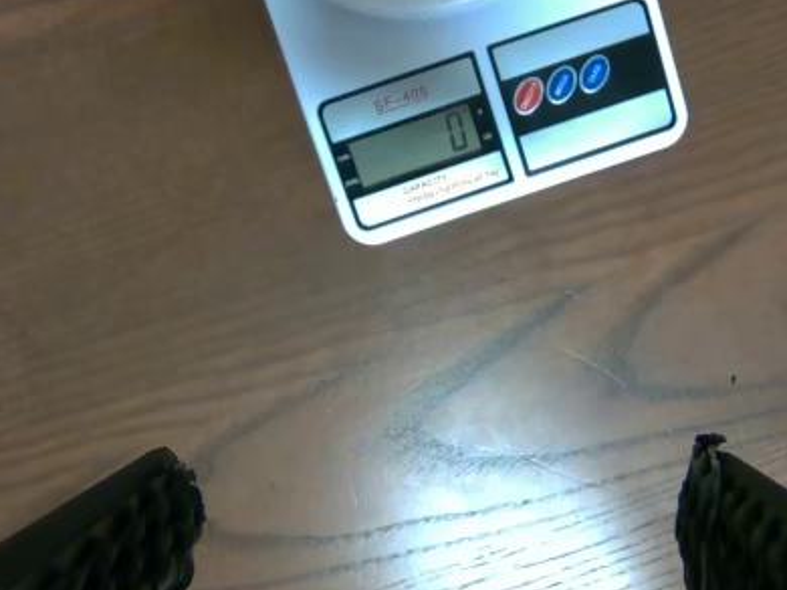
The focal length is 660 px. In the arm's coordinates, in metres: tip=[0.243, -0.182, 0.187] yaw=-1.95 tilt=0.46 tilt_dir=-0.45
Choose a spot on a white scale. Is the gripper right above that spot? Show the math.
White scale: pixel (487, 85)
Spot straight below the gripper: (422, 335)
Gap right in the image ≈ 0.025 m
Gap up in the image ≈ 0.105 m
Image right, in the arm's axes = (cos(yaw), sin(yaw)) = (cos(-1.95), sin(-1.95)) = (-0.370, -0.929)
Image up, in the arm's axes = (-sin(yaw), cos(yaw)) = (0.929, -0.370)
Move = gap right × image right + gap up × image up = 0.025 × (-0.370, -0.929) + 0.105 × (0.929, -0.370) = (0.088, -0.062) m
Target = tip + move = (0.243, -0.182) + (0.088, -0.062) = (0.331, -0.244) m
Distance to move = √(0.088² + (-0.062)²) = 0.108 m
Lined up (within 0.02 m)? 0.108 ≥ 0.02, so no
